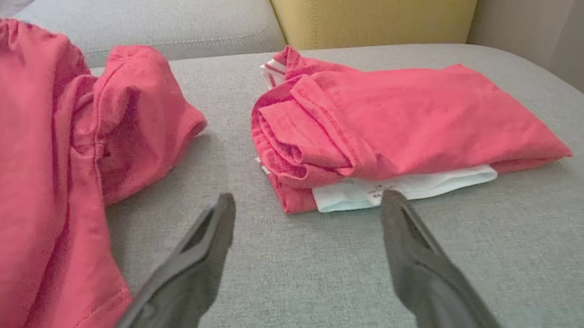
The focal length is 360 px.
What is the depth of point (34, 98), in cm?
21.1
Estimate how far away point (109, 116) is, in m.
0.213
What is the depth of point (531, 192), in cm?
25.3
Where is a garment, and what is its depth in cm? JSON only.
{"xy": [59, 139], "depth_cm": 20.3}
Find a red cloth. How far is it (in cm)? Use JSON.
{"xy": [346, 122], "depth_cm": 24.7}
